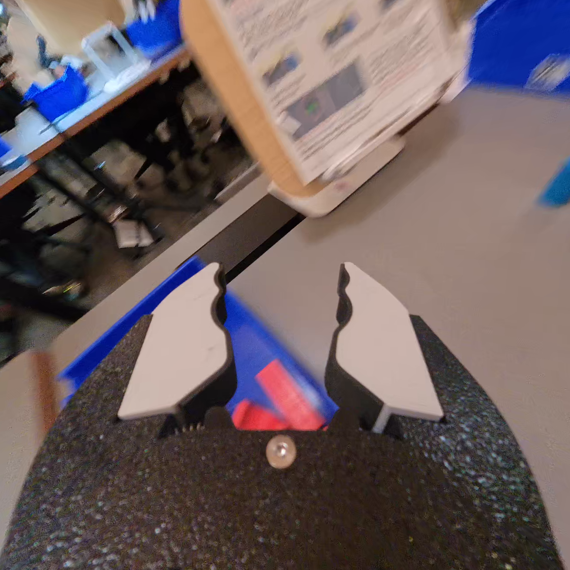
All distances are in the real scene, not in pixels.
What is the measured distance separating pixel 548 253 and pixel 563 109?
0.954 feet

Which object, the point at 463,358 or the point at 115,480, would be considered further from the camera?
the point at 463,358

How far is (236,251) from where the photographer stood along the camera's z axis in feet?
1.454

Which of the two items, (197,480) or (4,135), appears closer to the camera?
(197,480)

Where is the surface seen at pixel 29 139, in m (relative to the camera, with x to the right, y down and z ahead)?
(-1.200, -0.685, 1.135)

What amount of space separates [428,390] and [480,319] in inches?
11.33

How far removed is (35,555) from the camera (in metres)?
0.039

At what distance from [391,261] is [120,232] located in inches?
74.19

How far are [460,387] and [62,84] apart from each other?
1732mm

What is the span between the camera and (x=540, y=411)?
0.232 m

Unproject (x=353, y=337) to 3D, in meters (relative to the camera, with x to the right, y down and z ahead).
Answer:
(0.022, 0.017, 0.080)

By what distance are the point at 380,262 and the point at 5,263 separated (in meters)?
2.111

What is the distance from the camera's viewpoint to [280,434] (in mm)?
52

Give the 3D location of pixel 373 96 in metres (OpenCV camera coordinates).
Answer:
(0.114, -0.244, 0.317)

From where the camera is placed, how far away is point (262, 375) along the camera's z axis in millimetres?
304

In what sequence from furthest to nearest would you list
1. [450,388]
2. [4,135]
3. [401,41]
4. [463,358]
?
[4,135] > [401,41] > [463,358] > [450,388]

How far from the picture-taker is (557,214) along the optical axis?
31.6 centimetres

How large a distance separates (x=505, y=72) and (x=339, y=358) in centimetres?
65.4

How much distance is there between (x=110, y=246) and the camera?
1.853 m

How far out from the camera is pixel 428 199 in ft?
1.260

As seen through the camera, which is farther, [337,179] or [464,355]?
[337,179]

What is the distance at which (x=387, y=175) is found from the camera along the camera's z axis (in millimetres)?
431

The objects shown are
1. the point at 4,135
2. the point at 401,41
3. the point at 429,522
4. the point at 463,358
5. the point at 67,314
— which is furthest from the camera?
the point at 4,135
